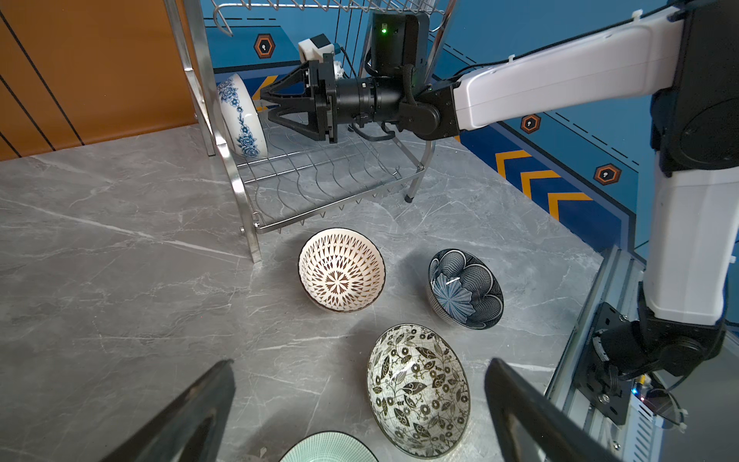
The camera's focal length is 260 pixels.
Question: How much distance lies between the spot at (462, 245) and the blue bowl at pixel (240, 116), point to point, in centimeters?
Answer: Around 41.8 cm, point to point.

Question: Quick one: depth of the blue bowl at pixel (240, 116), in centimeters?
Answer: Somewhere near 36.1 cm.

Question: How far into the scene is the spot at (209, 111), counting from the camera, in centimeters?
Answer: I'd estimate 26.6 cm.

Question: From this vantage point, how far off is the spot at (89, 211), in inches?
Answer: It's about 13.9 in away.

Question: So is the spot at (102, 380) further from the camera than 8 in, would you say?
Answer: Yes.

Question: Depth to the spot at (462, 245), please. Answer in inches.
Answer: Looks like 19.1 in.

